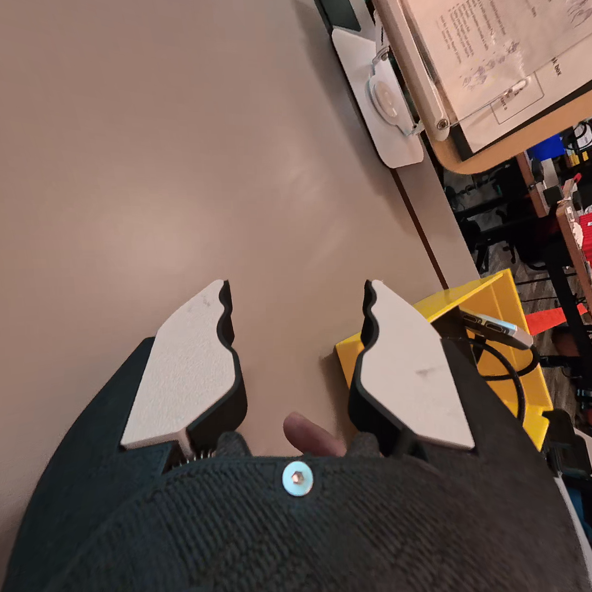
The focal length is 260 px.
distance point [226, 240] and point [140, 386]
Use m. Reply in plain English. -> About 0.181 m.
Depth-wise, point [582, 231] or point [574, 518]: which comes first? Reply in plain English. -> Point [574, 518], by the look of it.
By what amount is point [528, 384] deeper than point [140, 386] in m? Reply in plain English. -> My estimate is 0.308 m.
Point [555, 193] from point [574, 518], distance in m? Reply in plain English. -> Just about 1.341 m.
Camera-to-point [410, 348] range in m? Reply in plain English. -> Roughly 0.085 m.
